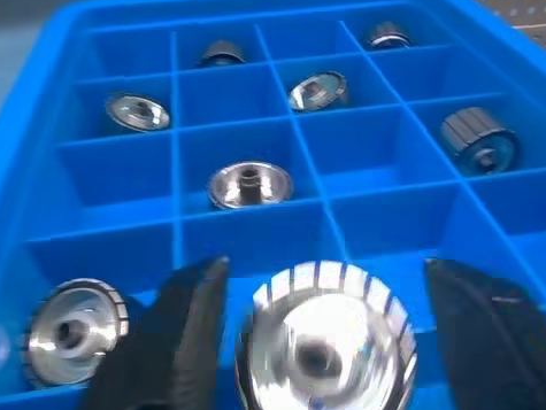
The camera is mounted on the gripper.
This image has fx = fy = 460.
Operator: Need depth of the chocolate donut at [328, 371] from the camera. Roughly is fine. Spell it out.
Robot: no chocolate donut visible
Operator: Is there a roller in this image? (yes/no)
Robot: yes
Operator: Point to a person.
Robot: person not visible
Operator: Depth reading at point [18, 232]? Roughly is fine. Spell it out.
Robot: six inches
